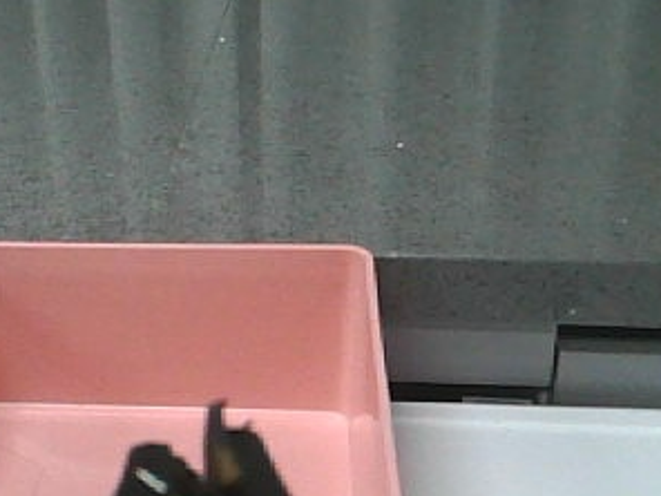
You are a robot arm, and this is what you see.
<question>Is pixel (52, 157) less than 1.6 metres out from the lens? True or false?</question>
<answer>True.</answer>
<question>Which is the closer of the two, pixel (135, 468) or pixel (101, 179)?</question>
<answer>Pixel (135, 468) is nearer.</answer>
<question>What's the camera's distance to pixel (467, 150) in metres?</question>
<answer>Approximately 0.74 metres.</answer>
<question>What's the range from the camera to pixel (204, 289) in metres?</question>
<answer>0.58 metres.</answer>
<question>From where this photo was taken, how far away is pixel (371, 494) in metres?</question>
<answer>I'd say 0.48 metres.</answer>
